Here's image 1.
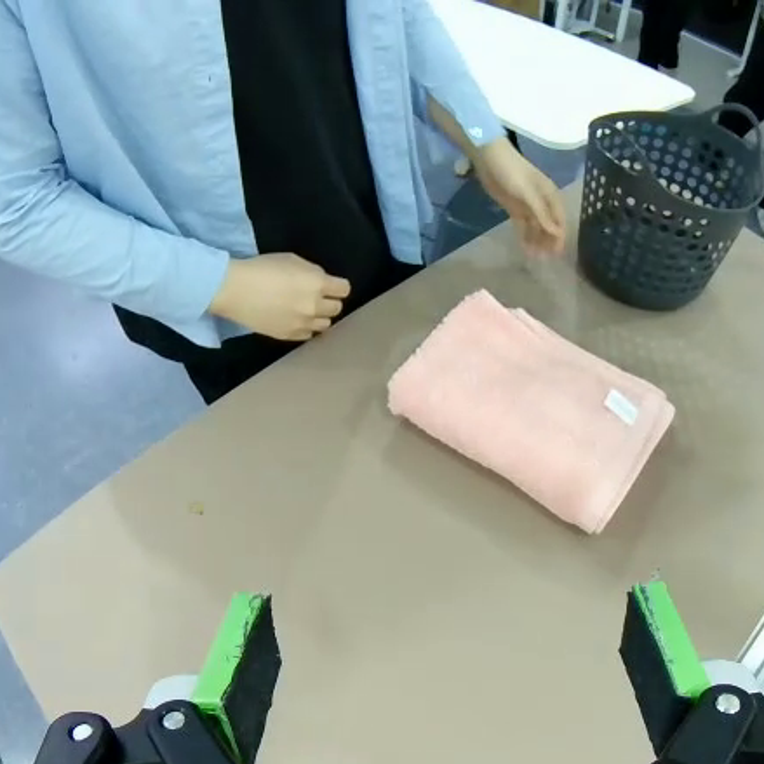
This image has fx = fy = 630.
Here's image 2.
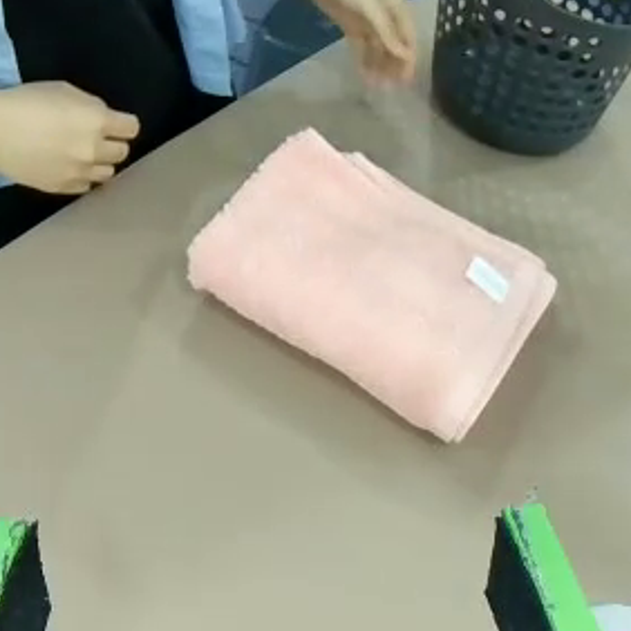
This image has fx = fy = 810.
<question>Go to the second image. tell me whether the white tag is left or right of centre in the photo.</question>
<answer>right</answer>
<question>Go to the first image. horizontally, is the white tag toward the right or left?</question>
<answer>right</answer>
